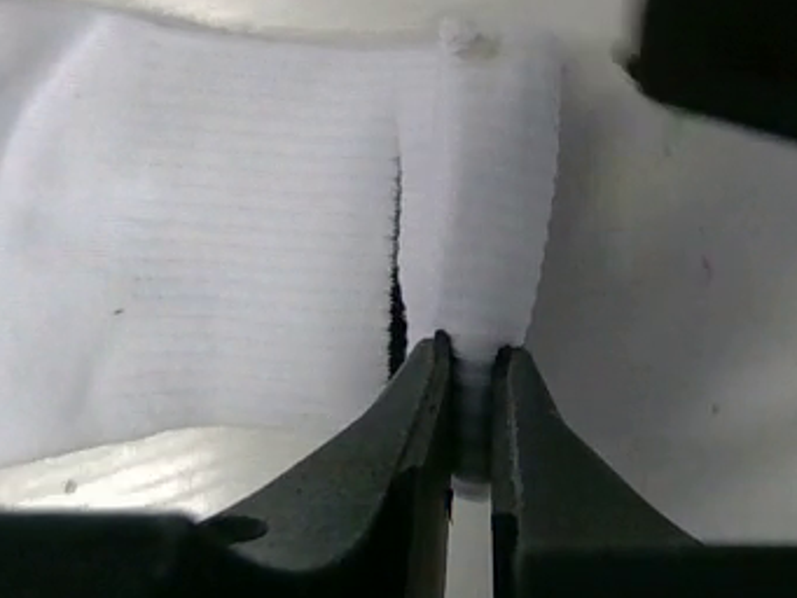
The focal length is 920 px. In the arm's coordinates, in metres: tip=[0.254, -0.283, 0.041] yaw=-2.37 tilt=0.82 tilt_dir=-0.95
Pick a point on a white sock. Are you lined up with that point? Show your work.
White sock: at (125, 227)
Spot straight below the gripper: (462, 333)
Error right in the picture ≈ -0.062 m
Error up in the picture ≈ 0.021 m
Picture right, in the arm's axes = (cos(yaw), sin(yaw)) = (cos(-2.37), sin(-2.37)) = (-0.717, -0.697)
Picture up, in the arm's axes = (-sin(yaw), cos(yaw)) = (0.697, -0.717)
Move = error right × picture right + error up × picture up = -0.062 × (-0.717, -0.697) + 0.021 × (0.697, -0.717) = (0.059, 0.028) m
Target = tip + move = (0.254, -0.283) + (0.059, 0.028) = (0.313, -0.255) m
Length of the move = √(0.059² + 0.028²) = 0.065 m
Lined up (within 0.02 m)? 0.065 ≥ 0.02, so no
